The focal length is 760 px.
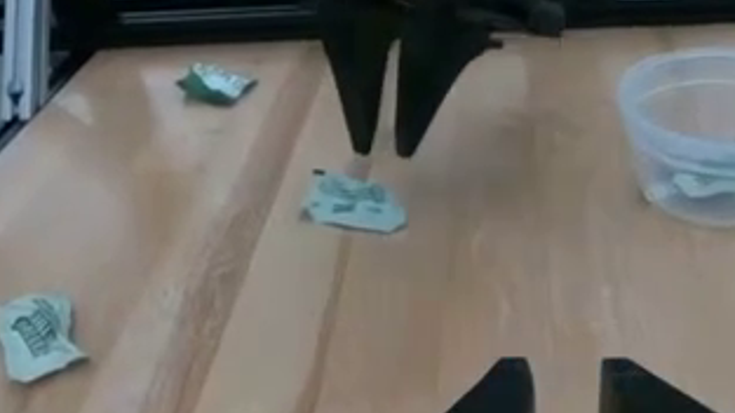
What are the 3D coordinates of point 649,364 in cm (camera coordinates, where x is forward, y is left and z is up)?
(28.1, -11.0, -6.2)

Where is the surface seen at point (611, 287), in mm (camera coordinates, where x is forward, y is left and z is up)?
(320, -107, -35)

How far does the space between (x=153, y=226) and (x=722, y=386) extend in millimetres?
286

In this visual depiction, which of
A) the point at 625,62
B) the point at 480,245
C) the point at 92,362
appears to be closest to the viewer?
the point at 92,362

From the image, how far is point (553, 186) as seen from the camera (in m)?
0.391

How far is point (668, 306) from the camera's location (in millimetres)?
305

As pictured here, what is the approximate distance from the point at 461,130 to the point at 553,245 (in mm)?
124

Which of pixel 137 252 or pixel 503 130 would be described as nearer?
pixel 137 252

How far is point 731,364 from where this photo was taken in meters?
0.273

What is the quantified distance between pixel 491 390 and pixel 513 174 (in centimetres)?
32.4

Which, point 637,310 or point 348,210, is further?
point 348,210

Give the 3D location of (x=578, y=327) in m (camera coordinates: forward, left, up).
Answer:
(0.303, -0.088, -0.050)

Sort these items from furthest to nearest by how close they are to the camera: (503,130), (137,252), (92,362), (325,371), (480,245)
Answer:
1. (503,130)
2. (137,252)
3. (480,245)
4. (92,362)
5. (325,371)

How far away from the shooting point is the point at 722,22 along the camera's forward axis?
1.742ft

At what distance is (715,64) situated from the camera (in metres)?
0.379

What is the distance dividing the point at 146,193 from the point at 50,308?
0.098 metres

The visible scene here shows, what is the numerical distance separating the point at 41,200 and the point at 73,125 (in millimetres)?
88

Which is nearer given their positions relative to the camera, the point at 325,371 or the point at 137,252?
the point at 325,371

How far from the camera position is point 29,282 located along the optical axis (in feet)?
1.261

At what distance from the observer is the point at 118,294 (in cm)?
36.7

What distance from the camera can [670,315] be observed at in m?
0.301

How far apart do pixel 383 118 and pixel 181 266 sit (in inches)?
6.42

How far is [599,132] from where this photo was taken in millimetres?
430
